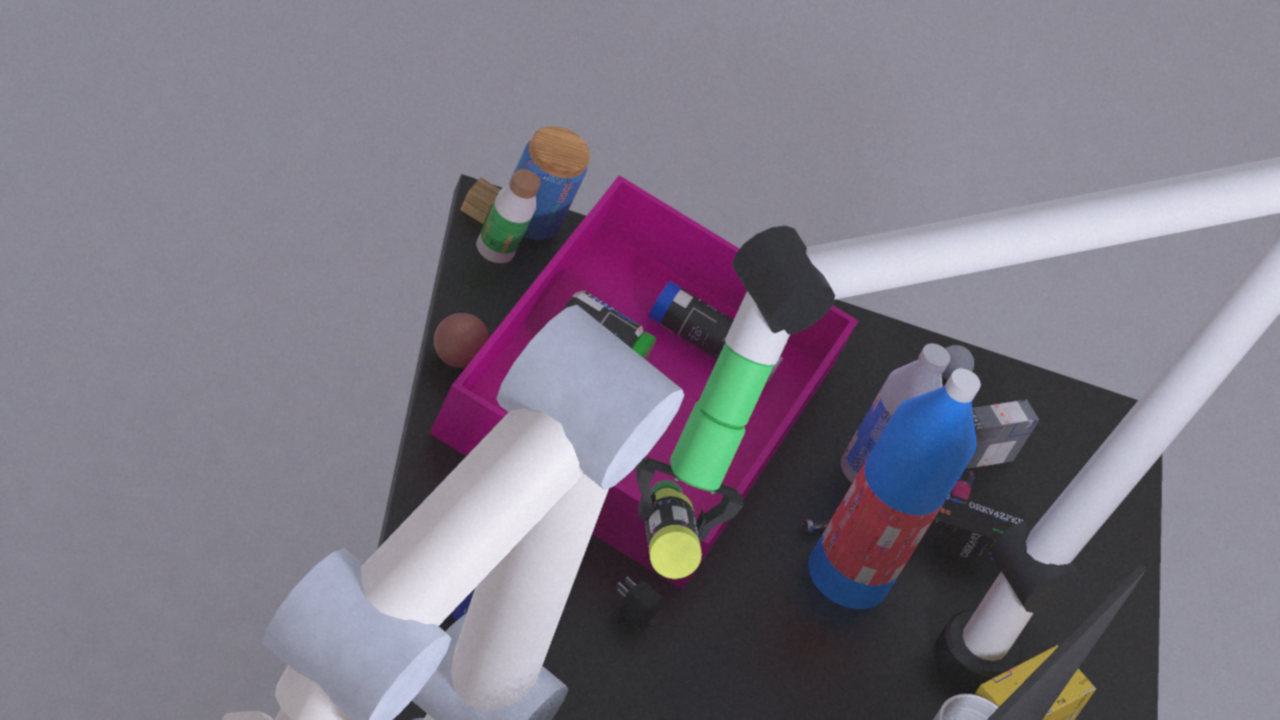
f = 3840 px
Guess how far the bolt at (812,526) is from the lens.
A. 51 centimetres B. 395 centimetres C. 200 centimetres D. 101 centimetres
B. 395 centimetres
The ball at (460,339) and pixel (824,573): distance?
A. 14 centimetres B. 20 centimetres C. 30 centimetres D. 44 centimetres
D. 44 centimetres
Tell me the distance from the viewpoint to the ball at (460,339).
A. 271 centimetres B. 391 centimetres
B. 391 centimetres
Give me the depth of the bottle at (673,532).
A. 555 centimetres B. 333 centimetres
B. 333 centimetres
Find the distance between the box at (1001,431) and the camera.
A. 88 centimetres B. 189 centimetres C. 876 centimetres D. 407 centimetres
D. 407 centimetres
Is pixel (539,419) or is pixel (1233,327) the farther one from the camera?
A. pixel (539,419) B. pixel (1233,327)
B. pixel (1233,327)
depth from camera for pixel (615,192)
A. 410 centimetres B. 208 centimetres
A. 410 centimetres
